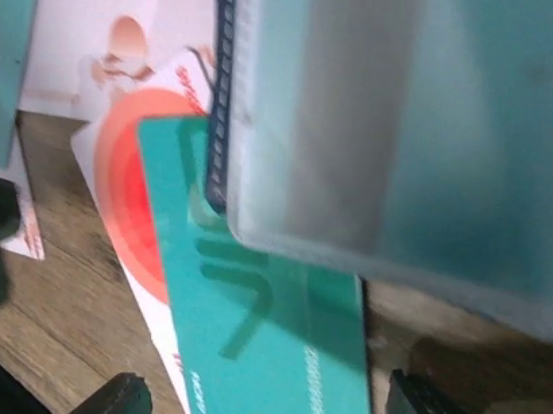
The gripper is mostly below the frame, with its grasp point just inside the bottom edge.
claw tip to the teal credit card at (269, 327) distance (mm): 20
